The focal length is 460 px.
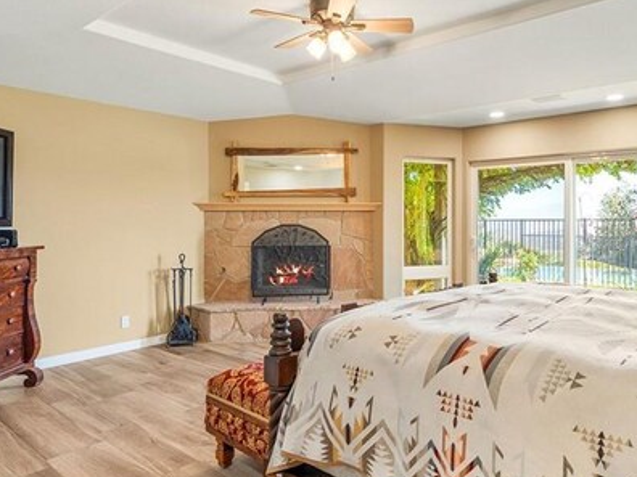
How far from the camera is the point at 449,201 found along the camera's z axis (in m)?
5.45

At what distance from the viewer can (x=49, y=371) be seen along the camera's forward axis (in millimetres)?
4244

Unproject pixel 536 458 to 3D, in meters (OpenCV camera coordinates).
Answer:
(0.60, 0.60, 1.21)

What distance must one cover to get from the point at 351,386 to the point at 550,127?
4.10 meters

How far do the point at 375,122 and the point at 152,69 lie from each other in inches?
94.4

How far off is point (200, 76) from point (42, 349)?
2.64 metres

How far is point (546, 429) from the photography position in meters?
1.20

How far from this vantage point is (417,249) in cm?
549

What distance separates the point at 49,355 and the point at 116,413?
150cm

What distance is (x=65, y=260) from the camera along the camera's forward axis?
447 cm

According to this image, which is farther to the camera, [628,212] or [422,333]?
[628,212]

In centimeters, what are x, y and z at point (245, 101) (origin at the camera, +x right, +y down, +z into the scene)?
(-68, -134, 464)

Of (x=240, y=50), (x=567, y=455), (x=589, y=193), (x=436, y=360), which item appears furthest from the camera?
(x=589, y=193)

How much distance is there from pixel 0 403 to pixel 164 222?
209 cm

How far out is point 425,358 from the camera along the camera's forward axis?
154 cm

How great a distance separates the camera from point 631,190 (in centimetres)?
421

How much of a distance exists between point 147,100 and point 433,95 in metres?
2.64

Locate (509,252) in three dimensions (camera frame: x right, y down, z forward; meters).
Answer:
(2.24, 0.17, 5.15)

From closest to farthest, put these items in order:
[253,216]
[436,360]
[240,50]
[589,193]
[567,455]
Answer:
[567,455]
[436,360]
[240,50]
[589,193]
[253,216]

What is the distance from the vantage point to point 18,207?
420cm

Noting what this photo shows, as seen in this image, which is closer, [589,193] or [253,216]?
[589,193]

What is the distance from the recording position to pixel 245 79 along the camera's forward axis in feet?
13.2

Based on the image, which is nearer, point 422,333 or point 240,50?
point 422,333
